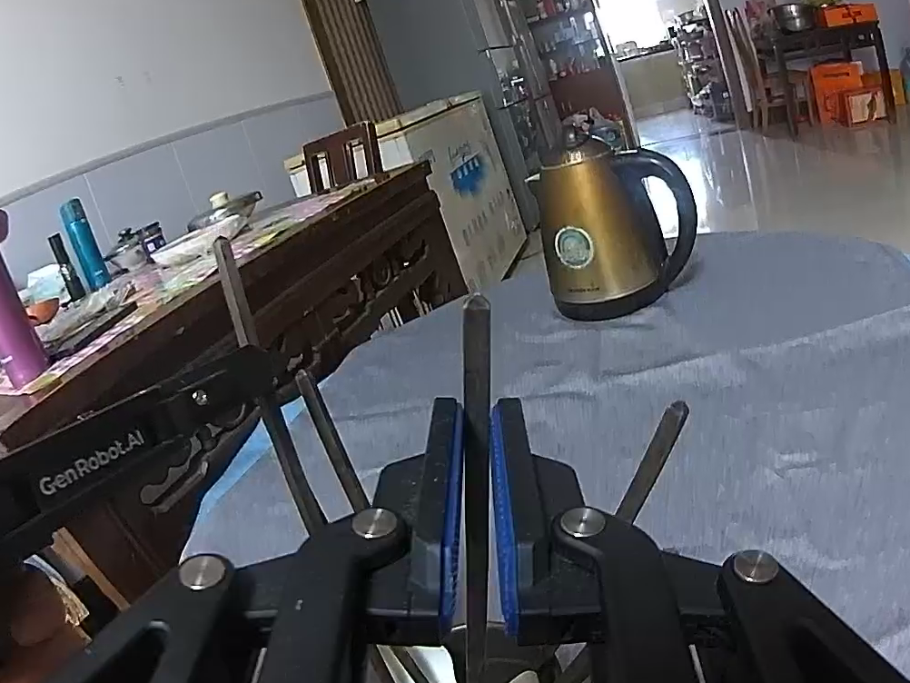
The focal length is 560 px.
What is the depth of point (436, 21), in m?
2.930
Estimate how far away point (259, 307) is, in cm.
70.1
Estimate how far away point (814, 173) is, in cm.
260.8
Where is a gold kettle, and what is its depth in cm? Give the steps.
Location: (608, 263)
Endpoints: (606, 145), (633, 311)
Span in the image = sqrt((633 - 606)^2 + (311 - 145)^2) = 168 px
Real span: about 20.1 cm
Distance from the camera = focal length * real span / span in the image = 560 * 20.1 / 168 = 67.0 cm
